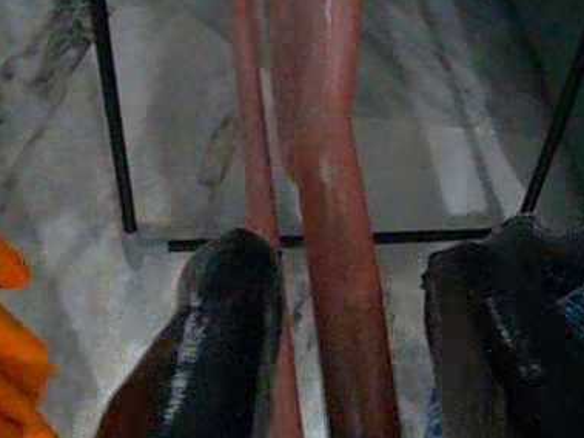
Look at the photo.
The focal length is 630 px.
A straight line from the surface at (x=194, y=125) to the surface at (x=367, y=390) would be 35.9 in long.
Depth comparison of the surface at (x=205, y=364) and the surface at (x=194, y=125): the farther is the surface at (x=194, y=125).
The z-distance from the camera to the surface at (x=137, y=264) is 33.3 in.
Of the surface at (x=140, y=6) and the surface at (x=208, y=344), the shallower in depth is the surface at (x=208, y=344).
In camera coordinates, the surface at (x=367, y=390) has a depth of 3.5 in.
